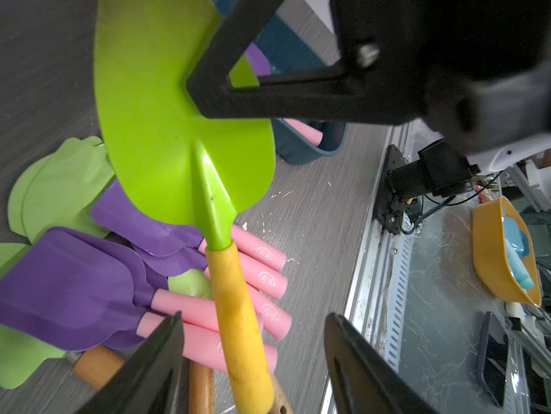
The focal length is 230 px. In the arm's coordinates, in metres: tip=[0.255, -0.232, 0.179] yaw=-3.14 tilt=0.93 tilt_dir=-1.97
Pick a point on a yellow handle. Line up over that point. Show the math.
Yellow handle: pixel (242, 323)
Going straight down, the gripper lands at: (228, 323)
Gap right in the image ≈ 0.007 m
Gap up in the image ≈ 0.000 m
Image right, in the arm's axes = (cos(yaw), sin(yaw)) = (cos(-3.14), sin(-3.14)) = (-1.000, -0.002)
Image up, in the arm's axes = (-sin(yaw), cos(yaw)) = (0.002, -1.000)
Move = gap right × image right + gap up × image up = 0.007 × (-1.000, -0.002) + 0.000 × (0.002, -1.000) = (-0.007, 0.000) m
New position = tip + move = (0.255, -0.232) + (-0.007, 0.000) = (0.248, -0.232) m
Distance to move = √((-0.007)² + 0.000²) = 0.007 m
Lined up already (within 0.02 m)? 0.007 < 0.02, so yes
